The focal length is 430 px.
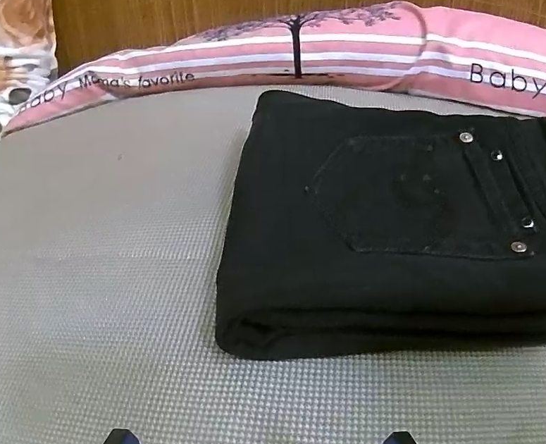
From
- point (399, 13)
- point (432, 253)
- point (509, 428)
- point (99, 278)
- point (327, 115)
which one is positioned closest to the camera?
point (509, 428)

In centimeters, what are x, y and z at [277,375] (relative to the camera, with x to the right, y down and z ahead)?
(0.3, 7.4, 20.2)

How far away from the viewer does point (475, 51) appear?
0.419m

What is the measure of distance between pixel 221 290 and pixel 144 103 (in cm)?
35.8

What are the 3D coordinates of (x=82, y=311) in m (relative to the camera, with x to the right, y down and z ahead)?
(-0.119, 0.052, 0.248)

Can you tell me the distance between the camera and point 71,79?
516mm

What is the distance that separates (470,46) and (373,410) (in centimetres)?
41.0

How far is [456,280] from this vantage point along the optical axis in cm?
20.0

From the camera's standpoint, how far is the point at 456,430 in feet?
0.556

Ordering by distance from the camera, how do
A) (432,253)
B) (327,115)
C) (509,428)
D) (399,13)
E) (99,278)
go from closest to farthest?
(509,428) < (432,253) < (99,278) < (327,115) < (399,13)

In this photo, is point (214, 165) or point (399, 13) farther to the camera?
point (399, 13)

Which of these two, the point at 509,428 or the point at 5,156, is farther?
the point at 5,156

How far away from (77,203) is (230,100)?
0.675ft

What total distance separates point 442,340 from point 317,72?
358 millimetres

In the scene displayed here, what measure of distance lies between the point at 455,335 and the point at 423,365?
2.2 cm

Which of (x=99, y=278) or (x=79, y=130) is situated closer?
(x=99, y=278)

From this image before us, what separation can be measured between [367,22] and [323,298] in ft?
1.239

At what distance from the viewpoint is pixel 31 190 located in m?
0.388

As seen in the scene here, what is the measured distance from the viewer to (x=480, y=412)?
0.175m

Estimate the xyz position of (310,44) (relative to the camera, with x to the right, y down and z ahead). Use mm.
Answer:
(42, -201, 459)

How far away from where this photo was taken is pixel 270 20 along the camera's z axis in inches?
19.58

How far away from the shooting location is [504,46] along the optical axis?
0.416m

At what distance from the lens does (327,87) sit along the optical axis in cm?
48.3
